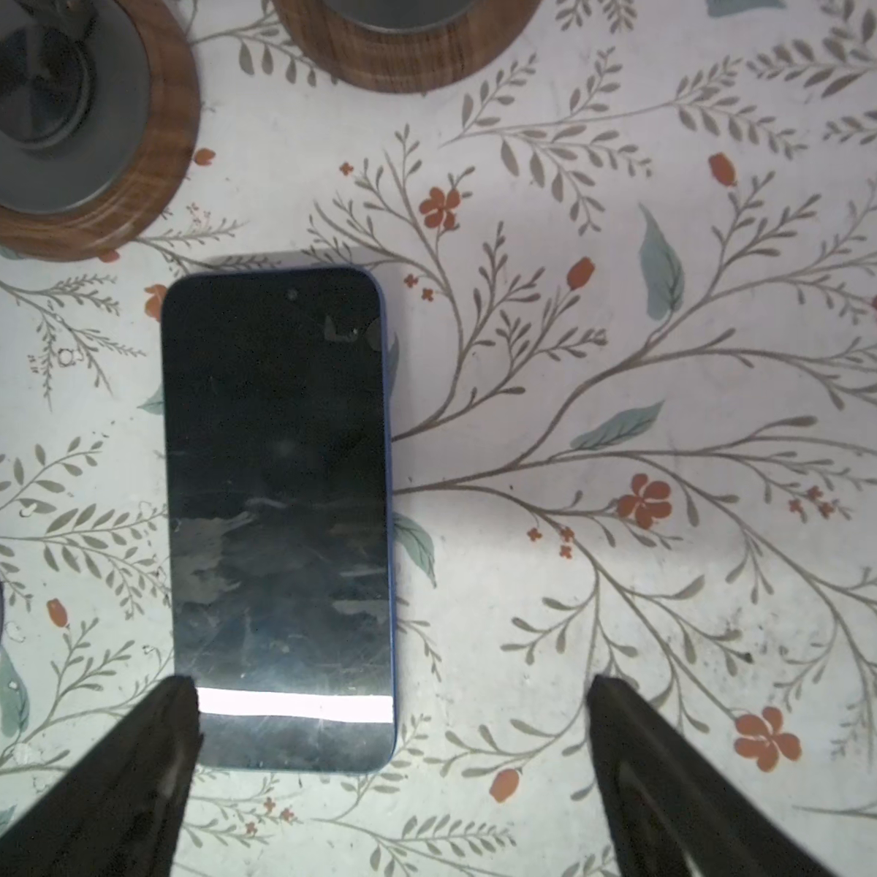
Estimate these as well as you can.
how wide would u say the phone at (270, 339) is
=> From the image, the width of the phone at (270, 339) is estimated at 6.9 cm.
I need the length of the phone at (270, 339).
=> End to end, the phone at (270, 339) spans about 14.5 cm.
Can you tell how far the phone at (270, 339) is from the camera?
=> The camera sees the phone at (270, 339) at a depth of 15.0 cm.
